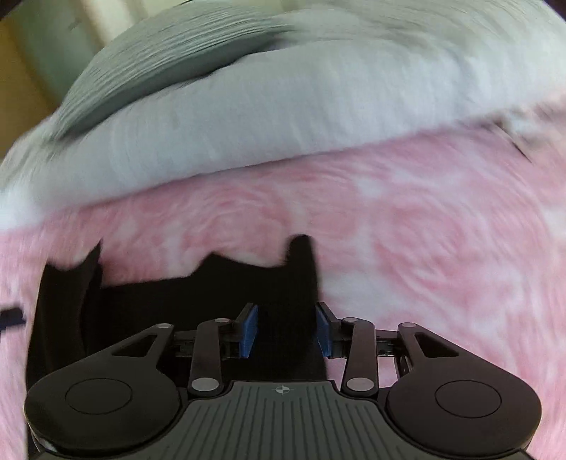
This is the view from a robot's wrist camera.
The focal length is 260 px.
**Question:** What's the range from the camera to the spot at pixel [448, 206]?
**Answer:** 19.7 cm

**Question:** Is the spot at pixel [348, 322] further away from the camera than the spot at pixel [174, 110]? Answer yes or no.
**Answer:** no

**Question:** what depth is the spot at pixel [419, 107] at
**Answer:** 18.5 cm

